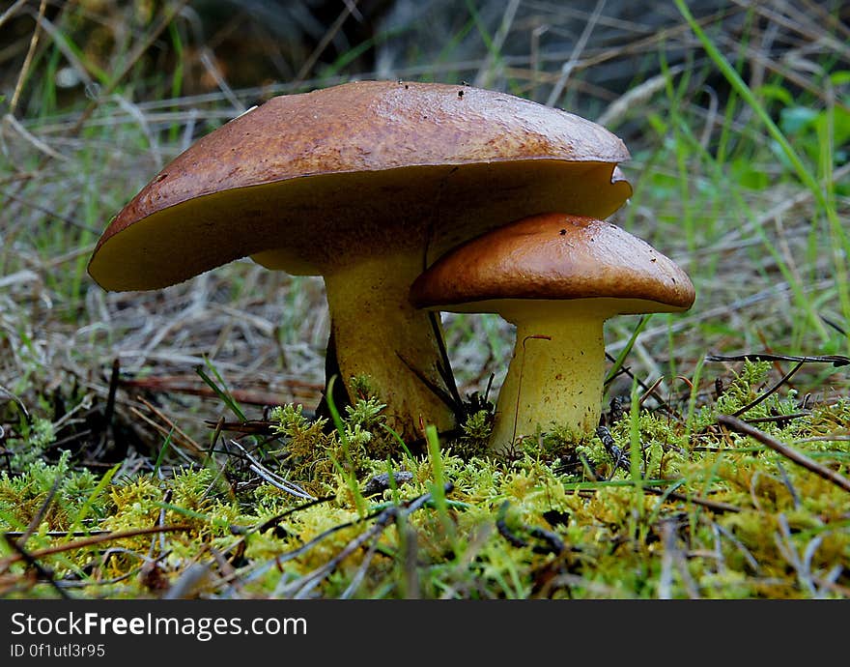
[request] Before I go further, how long is the yellow mushroom stem at pixel column 388, row 339? Round it.
[reply] 4 centimeters
[request] Set the gripper width for the yellow mushroom stem at pixel column 388, row 339: how wide is it? Round it.
[reply] 2 centimeters
[request] distance camera the yellow mushroom stem at pixel column 388, row 339
Round it.
[reply] 20 centimeters
